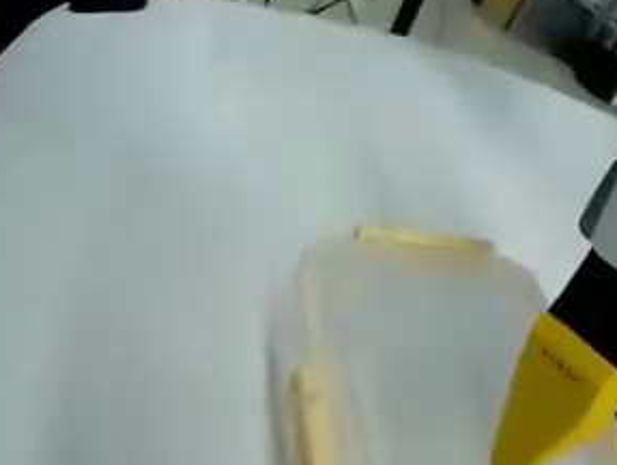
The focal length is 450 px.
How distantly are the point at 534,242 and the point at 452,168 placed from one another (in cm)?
9.0

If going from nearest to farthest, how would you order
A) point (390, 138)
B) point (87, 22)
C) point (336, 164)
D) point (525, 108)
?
point (336, 164) < point (390, 138) < point (87, 22) < point (525, 108)

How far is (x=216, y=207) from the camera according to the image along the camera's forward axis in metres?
0.260

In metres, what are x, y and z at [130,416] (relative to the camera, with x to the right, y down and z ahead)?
(-0.076, 0.071, 0.165)

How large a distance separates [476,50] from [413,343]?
3.662m

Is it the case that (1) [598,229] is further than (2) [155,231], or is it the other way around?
(2) [155,231]

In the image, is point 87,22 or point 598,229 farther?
point 87,22

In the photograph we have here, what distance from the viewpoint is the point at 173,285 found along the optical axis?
8.48 inches

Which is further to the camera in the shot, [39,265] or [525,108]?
[525,108]

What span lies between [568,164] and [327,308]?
1.237ft

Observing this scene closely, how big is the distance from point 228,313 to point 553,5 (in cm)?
529.1

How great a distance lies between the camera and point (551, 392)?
9.3cm

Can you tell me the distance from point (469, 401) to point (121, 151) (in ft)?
0.834

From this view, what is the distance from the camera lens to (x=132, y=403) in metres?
0.169

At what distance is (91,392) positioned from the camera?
0.167 metres

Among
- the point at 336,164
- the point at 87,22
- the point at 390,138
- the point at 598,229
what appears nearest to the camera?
the point at 598,229

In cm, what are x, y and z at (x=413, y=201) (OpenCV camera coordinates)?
(7.3, -2.2, 31.2)

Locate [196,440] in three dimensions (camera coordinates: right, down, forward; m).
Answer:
(-0.048, 0.080, 0.165)

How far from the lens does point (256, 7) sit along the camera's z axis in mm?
536

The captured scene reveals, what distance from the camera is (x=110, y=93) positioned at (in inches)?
12.65

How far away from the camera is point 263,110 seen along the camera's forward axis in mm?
347

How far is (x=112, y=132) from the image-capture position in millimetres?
288

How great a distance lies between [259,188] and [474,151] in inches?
8.60
